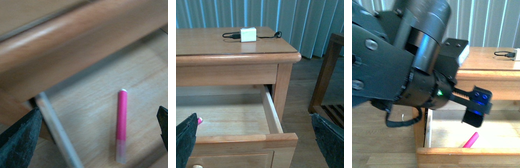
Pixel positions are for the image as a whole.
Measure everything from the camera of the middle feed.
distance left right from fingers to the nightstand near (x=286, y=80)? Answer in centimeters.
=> From here, 11.6 cm right.
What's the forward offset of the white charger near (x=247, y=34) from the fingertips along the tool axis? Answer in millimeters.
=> It's 367 mm.
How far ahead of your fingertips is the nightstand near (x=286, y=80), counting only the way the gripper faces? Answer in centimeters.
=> Close to 26.3 cm.
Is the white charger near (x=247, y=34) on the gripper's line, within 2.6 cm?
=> Yes
